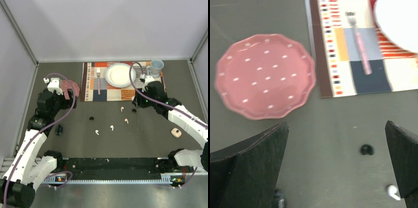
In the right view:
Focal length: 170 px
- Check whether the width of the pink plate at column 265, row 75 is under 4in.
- no
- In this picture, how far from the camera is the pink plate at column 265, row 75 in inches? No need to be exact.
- 14in
